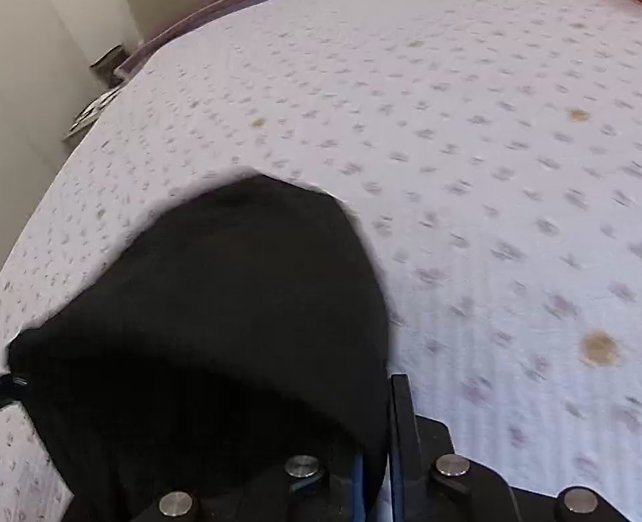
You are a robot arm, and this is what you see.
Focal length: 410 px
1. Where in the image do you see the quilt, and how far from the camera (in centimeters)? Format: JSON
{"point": [582, 236], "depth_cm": 22}
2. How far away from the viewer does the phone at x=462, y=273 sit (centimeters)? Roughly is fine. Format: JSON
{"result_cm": null}
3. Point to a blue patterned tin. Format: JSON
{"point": null}
